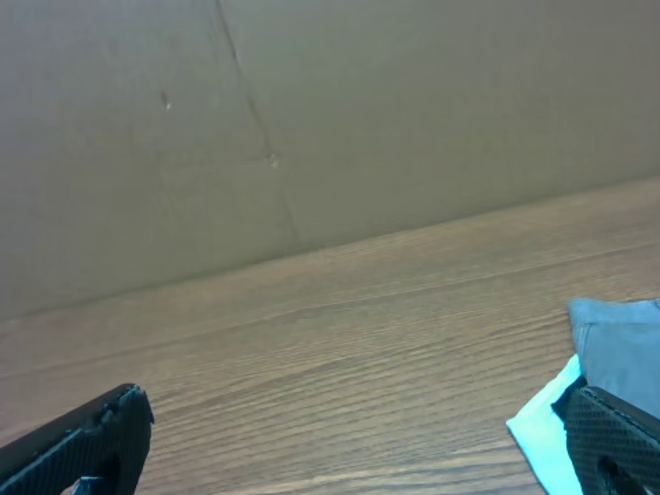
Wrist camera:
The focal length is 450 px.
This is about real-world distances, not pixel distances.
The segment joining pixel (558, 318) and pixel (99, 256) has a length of 24.0 in.
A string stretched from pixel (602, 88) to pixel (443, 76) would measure 8.4 in.
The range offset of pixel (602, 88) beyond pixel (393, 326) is 4.5 in.
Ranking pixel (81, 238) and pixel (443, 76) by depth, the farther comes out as pixel (81, 238).
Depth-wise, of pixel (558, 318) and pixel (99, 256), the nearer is pixel (558, 318).
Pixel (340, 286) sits 21.4 in from the camera.
